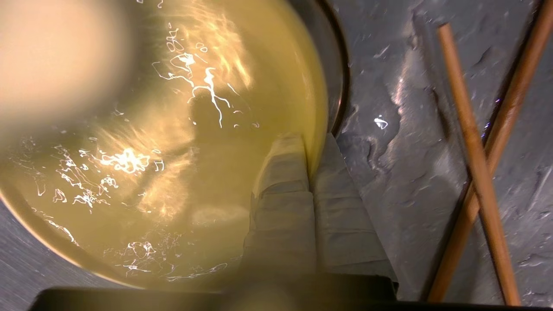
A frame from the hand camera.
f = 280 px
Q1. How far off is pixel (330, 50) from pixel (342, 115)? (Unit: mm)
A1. 34

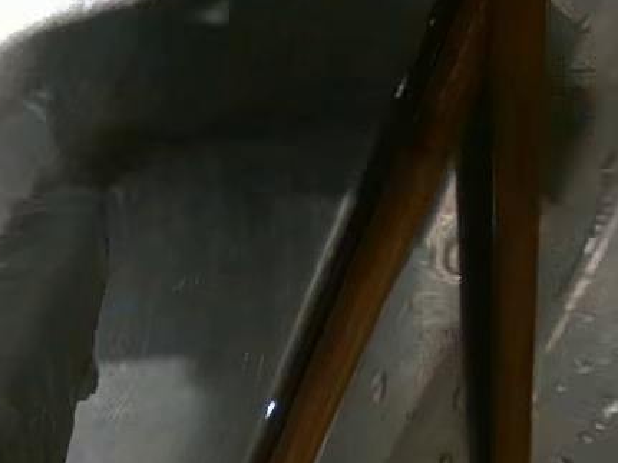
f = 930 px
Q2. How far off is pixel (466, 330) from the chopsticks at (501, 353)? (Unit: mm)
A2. 7

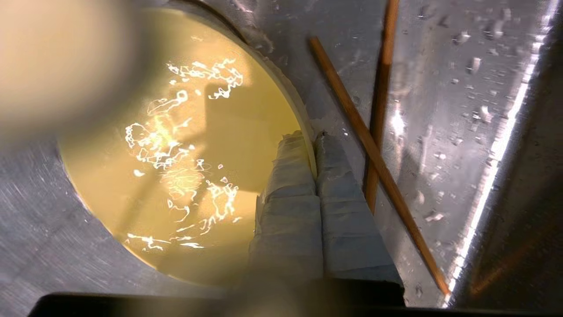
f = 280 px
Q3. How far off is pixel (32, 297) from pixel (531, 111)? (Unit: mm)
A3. 413

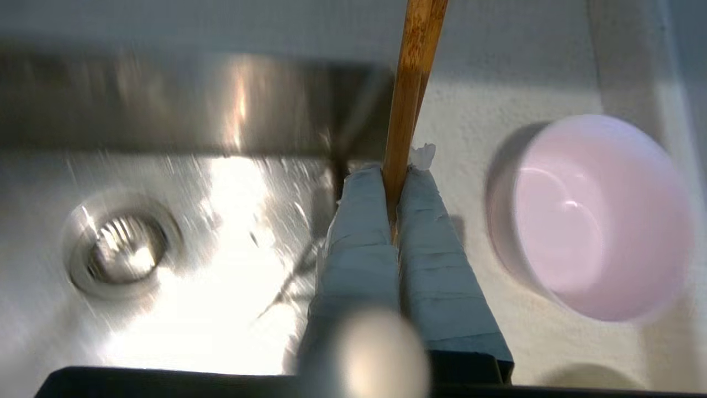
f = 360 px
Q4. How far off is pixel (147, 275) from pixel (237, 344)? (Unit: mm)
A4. 129

